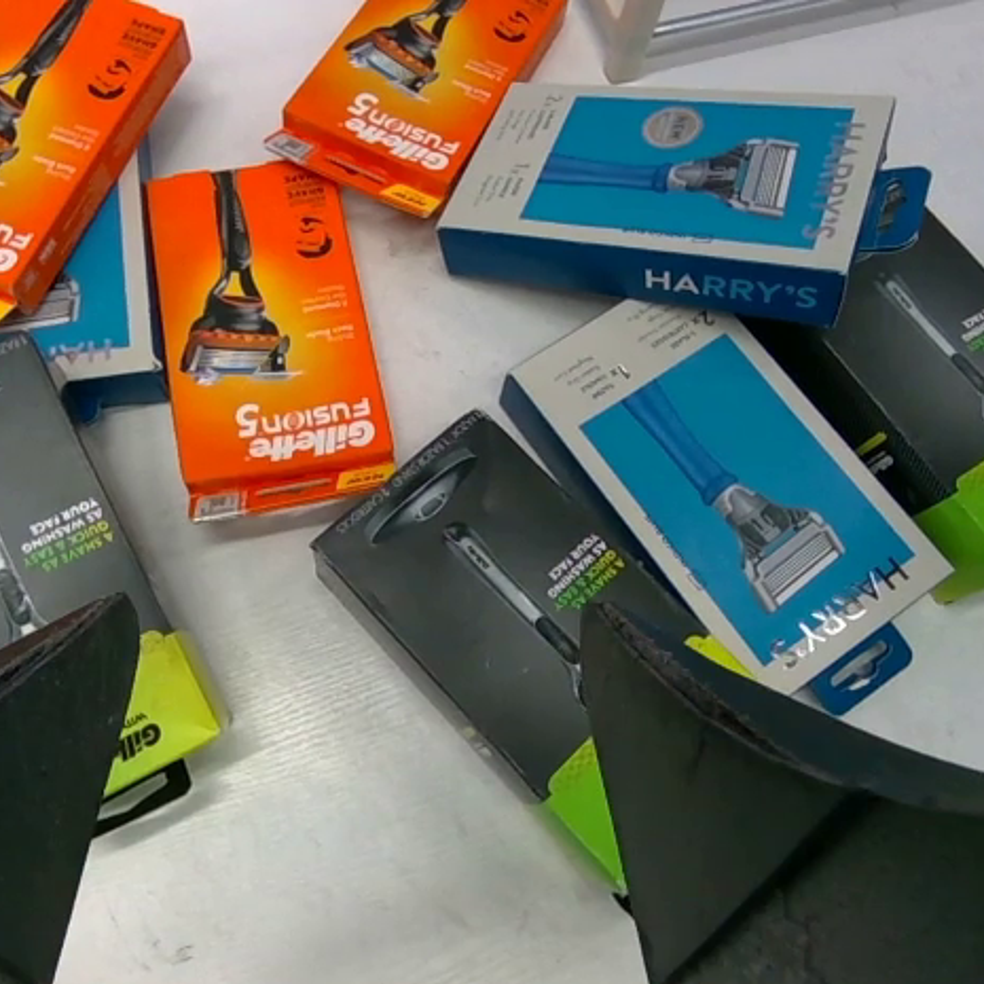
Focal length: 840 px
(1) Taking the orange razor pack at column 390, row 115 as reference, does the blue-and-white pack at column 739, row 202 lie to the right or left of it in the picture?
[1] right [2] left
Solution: 1
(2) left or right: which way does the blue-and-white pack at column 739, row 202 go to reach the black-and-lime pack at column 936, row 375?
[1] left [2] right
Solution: 2
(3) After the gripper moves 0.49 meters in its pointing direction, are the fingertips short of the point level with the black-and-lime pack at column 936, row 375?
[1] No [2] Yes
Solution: 1
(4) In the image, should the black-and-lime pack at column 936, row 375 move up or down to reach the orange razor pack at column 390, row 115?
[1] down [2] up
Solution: 2
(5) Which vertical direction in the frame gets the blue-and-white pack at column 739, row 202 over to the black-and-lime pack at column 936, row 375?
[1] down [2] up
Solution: 1
